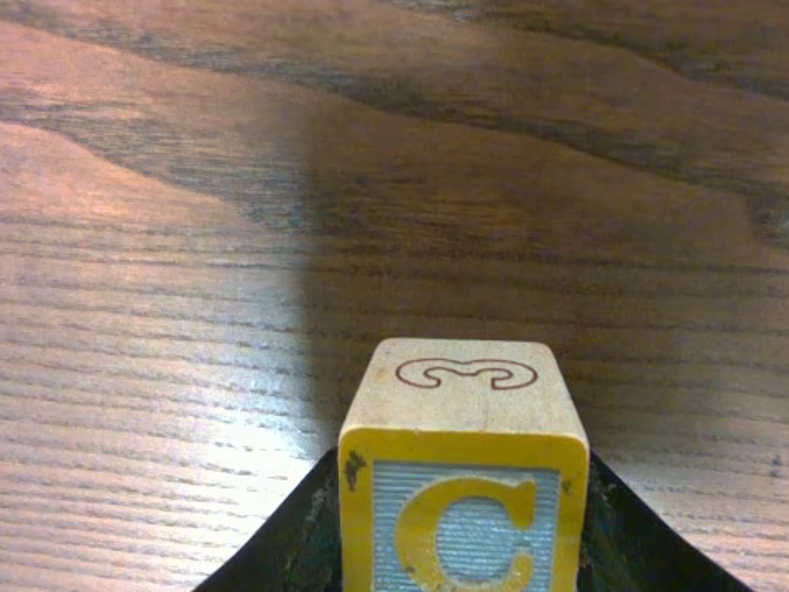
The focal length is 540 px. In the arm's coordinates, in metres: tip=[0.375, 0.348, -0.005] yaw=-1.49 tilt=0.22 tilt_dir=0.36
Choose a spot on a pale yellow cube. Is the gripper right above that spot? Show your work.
Pale yellow cube: at (462, 434)
Where the gripper would land: (439, 489)
Gap right in the image ~ 0.005 m
Gap up in the image ~ 0.023 m
Image right, in the arm's axes = (cos(yaw), sin(yaw)) = (cos(-1.49), sin(-1.49)) = (0.081, -0.997)
Image up, in the arm's axes = (-sin(yaw), cos(yaw)) = (0.997, 0.081)
Move = gap right * image right + gap up * image up = 0.005 * (0.081, -0.997) + 0.023 * (0.997, 0.081) = (0.023, -0.003) m
Goal = tip + move = (0.375, 0.348) + (0.023, -0.003) = (0.398, 0.345) m
Distance to move = sqrt(0.023**2 + (-0.003)**2) = 0.023 m
Lined up (within 0.02 m)? 0.023 >= 0.02, so no
